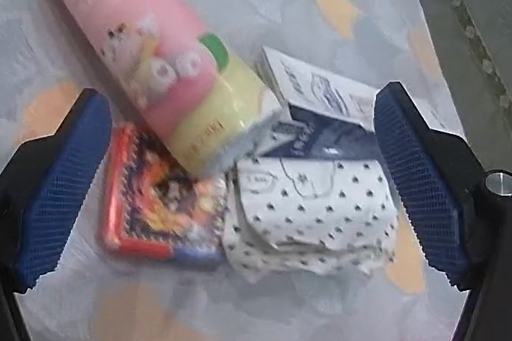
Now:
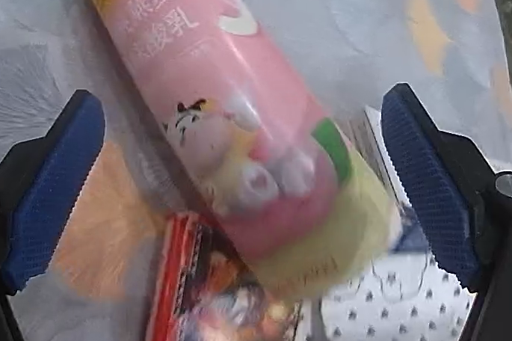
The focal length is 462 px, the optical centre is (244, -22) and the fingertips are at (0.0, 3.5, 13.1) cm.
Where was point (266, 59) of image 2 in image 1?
[181, 17]
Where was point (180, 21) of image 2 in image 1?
out of view
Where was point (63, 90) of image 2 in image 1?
[34, 48]
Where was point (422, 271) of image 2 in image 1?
[331, 175]
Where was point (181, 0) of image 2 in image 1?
out of view
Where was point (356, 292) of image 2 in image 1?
[272, 188]
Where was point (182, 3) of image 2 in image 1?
out of view
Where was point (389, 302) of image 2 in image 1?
[303, 199]
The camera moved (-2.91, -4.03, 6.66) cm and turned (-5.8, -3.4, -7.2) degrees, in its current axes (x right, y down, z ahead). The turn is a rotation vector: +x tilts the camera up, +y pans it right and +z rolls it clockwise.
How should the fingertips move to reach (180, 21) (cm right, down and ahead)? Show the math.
Match in image 1: out of view, so can't triangulate
Depth ≈ 13.9 cm
Right of the camera = (x - centre x) * depth / focal length = (180 - 244) * 13.9 / 462 = -1.9 cm
Down from the camera = (y - centre y) * depth / focal length = (21 - (-22)) * 13.9 / 462 = 1.3 cm
From the fingertips = (right, down, depth) - fingertips = (-1.9, 1.3, 13.9) - (0.0, 3.5, 13.1) = (-1.9, -2.2, 0.8) cm
Would closing now pinch that exact spot? no
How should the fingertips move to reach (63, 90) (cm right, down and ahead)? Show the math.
Match in image 1: (34, 48)
Lens distortion: noticeable, but triangulation still works here
Corrected for the turn = (34, 48) rotated by (5.8, 3.4, 7.2) degrees = (64, -25)
Parallax in y = -25 - 90 = -115 px
Pixels from centre = -25 - (-22) = -3 px
Depth = (focal length * move down - pixels from centre * move ahead) / parallax = (462 * (-4.03) - (-3) * 6.66) / (-115) = (-1861.86 - (-19.98)) / (-115) = -1841.88 / (-115) = 16.0 cm
Right of the camera ≈ -6.8 cm
Down from the camera ≈ 4.2 cm
From the fingertips = (right, down, depth) - fingertips = (-6.8, 4.2, 16.0) - (0.0, 3.5, 13.1) = (-6.8, 0.7, 2.9) cm
Would closing now pinch that exact spot? no
